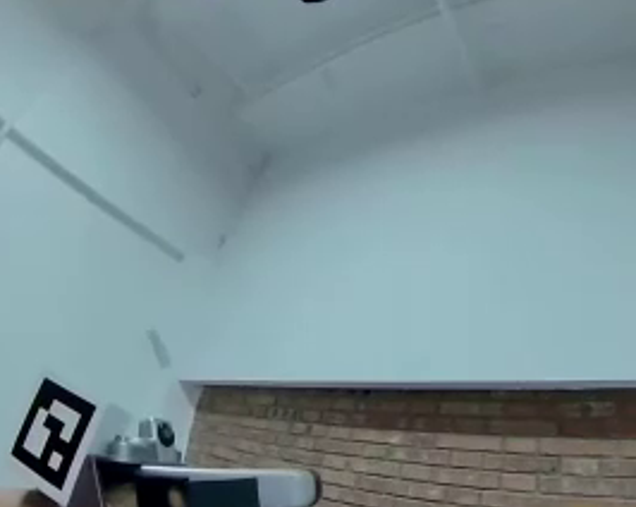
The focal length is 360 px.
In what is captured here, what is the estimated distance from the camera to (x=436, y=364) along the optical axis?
42.24 inches

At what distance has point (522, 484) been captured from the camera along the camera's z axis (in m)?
0.782

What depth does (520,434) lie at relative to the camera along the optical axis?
2.880ft

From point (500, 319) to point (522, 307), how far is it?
79 millimetres

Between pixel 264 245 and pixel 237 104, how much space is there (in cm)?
115.0

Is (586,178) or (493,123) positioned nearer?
(586,178)

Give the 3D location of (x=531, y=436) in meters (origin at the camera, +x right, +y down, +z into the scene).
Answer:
(0.614, 0.541, 0.849)

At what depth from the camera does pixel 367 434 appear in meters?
1.263

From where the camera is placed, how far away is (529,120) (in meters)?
1.500

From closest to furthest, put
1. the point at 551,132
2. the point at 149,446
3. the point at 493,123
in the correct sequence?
the point at 149,446 → the point at 551,132 → the point at 493,123

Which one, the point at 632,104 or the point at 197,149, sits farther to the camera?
the point at 197,149

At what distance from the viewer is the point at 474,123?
5.673 ft

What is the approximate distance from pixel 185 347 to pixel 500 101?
88.23 inches

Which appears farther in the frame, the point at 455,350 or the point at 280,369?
the point at 280,369

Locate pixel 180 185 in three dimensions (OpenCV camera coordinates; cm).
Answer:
(-91.0, -45.8, 259.5)

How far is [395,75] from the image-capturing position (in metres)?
2.147

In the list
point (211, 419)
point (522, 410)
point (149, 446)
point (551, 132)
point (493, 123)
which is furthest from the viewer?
point (211, 419)

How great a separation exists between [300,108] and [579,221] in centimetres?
204.6

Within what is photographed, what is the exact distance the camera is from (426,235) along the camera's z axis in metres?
1.448

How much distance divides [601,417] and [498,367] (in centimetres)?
35.9

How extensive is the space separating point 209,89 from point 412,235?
202.5 cm

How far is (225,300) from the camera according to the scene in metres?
2.230

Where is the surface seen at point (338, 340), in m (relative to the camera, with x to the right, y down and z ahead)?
(0.069, 0.337, 1.429)
